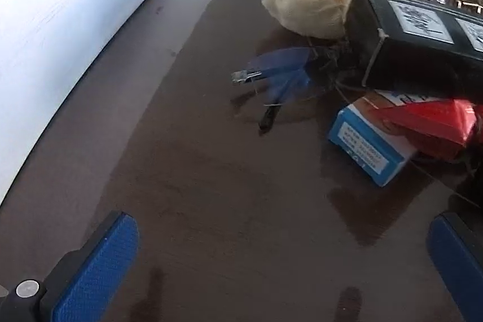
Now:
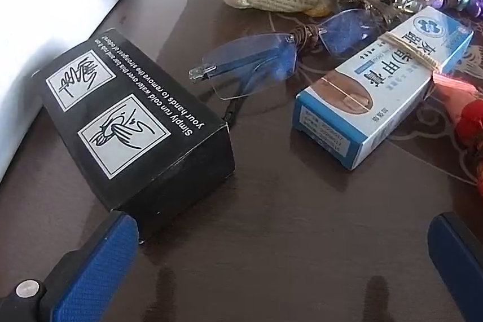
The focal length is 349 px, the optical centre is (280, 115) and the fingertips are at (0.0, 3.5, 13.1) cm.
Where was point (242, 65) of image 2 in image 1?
[279, 73]
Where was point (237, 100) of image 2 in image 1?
[274, 107]
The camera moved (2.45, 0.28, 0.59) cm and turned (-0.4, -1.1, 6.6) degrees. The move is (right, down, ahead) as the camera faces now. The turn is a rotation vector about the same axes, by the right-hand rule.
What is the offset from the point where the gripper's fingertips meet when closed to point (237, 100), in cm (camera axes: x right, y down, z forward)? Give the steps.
Same point in image 1: (274, 107)
Lens distortion: small
With the camera's turn undone = (274, 107) rotated by (0.4, 1.1, -6.6) degrees = (280, 105)
Shift in x = 280 - 237 = 43 px
Pixels from centre = 280 - 280 = 0 px
Depth = (focal length * move right - pixels from centre * move ahead) / shift = (349 * 2.45 - 0 * 0.59) / 43 = (855.05 - 0) / 43 = 855.05 / 43 = 19.9 cm
Right of the camera = (x - centre x) * depth / focal length = (237 - 280) * 19.9 / 349 = -2.5 cm
Down from the camera = (y - centre y) * depth / focal length = (100 - 115) * 19.9 / 349 = -0.9 cm
Offset = (right, down, depth) - fingertips = (-2.5, -0.9, 19.9) - (0.0, 3.5, 13.1) = (-2.5, -4.4, 6.8) cm
Between the fingers? no
